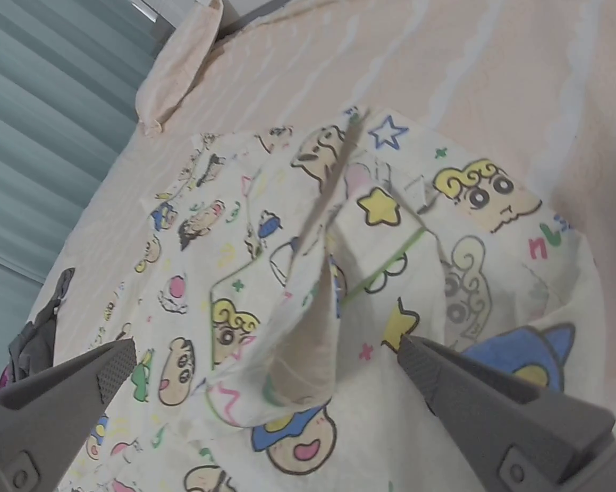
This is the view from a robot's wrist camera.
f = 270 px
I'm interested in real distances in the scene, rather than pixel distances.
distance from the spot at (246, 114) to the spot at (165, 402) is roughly 12.5 inches
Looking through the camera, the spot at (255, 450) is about 4.9 inches away.
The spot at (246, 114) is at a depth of 12.4 inches.
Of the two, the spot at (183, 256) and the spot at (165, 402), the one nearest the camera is the spot at (165, 402).
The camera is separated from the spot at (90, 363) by 2.4 inches.
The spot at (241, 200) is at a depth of 8.9 inches.
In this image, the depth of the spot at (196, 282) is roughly 8.3 inches.
